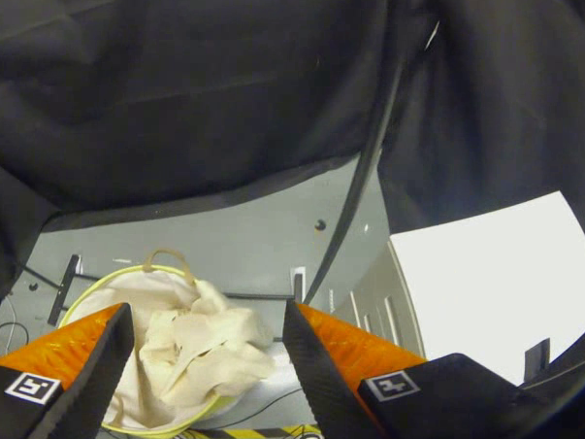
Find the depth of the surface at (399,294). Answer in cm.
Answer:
47.6 centimetres
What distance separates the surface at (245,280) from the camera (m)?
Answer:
1.220 metres
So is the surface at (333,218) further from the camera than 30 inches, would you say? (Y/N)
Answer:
Y
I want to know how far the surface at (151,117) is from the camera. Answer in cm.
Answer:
93.2 centimetres
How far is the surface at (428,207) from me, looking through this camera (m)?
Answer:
1.302 metres
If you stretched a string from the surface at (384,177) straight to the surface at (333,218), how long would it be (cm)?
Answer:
41.4 centimetres
